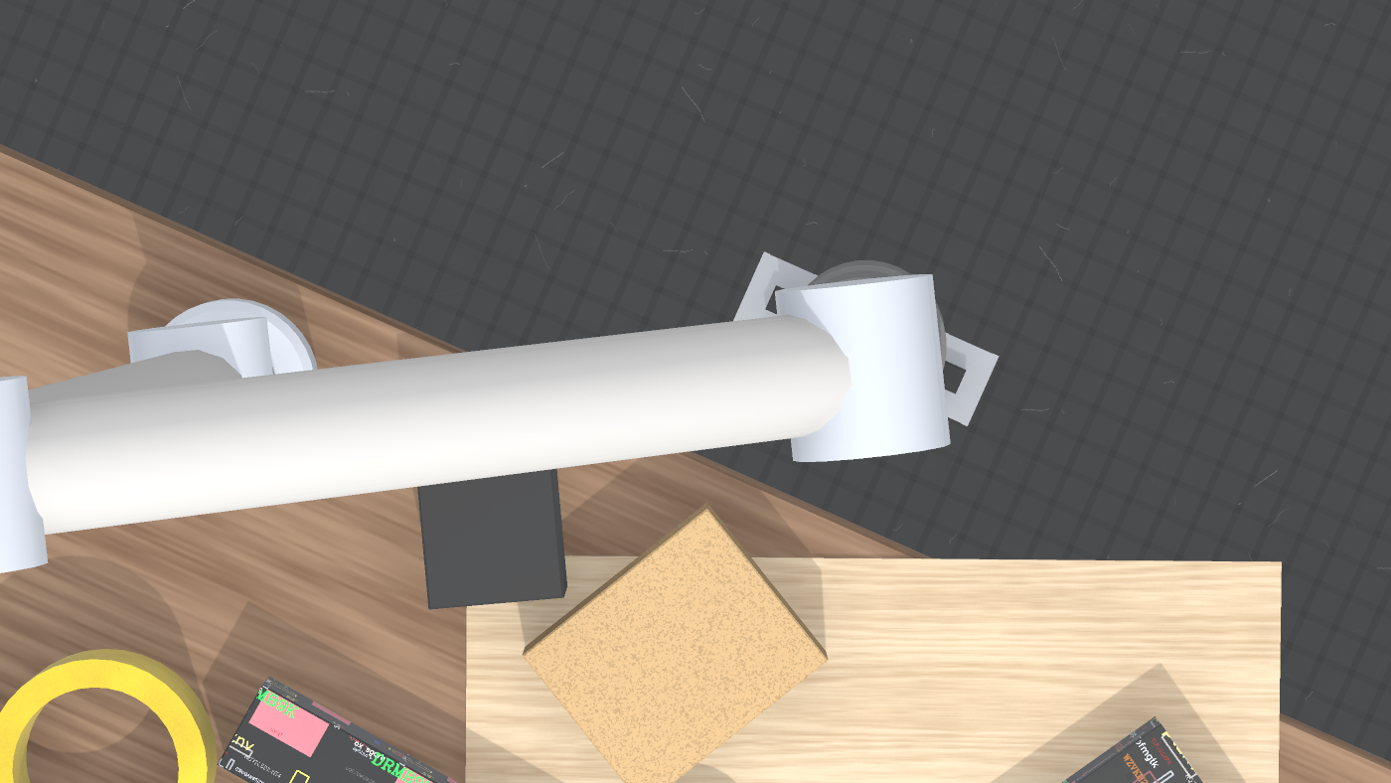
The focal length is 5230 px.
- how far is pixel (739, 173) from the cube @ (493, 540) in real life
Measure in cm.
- about 94 cm
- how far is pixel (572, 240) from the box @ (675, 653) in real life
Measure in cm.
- about 92 cm
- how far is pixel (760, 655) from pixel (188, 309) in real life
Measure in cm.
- about 31 cm
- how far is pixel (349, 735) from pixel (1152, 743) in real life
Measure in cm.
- about 37 cm
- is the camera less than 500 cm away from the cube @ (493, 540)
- yes
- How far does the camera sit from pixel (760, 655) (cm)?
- about 239 cm
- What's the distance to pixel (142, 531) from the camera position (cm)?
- about 243 cm
